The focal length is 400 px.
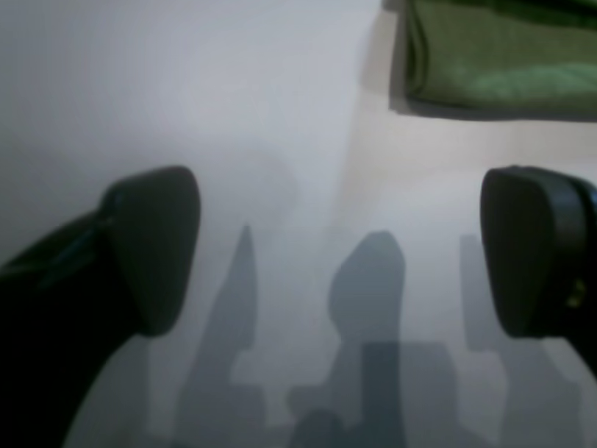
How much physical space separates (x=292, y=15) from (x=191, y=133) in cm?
6.2

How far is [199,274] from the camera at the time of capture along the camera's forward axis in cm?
15.9

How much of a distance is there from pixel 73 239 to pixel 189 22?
123 mm

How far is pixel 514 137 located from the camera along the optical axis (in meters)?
0.157

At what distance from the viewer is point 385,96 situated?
15.8 cm

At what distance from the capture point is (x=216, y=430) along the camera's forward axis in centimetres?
15.7

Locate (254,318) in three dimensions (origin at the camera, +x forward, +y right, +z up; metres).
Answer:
(0.157, -0.016, -0.036)

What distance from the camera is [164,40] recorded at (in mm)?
162

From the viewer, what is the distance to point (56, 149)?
163 millimetres

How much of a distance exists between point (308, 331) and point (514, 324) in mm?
92

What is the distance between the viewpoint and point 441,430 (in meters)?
0.152

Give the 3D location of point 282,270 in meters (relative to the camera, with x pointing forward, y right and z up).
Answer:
(0.157, -0.006, -0.018)

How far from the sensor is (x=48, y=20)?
0.538ft

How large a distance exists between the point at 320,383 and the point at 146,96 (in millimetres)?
129

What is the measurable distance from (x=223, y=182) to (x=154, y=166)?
0.088 ft

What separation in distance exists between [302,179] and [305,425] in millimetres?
94

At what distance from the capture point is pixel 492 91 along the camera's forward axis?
14.6cm

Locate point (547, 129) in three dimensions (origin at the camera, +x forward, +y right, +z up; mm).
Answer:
(158, 106, 40)
